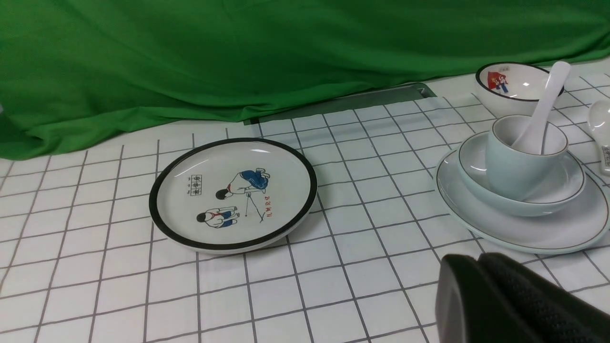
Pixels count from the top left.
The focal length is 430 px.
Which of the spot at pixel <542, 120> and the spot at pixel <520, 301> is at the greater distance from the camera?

The spot at pixel <542, 120>

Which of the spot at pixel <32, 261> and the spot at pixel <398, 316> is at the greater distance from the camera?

The spot at pixel <32, 261>

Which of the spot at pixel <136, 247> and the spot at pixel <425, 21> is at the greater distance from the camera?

The spot at pixel <425, 21>

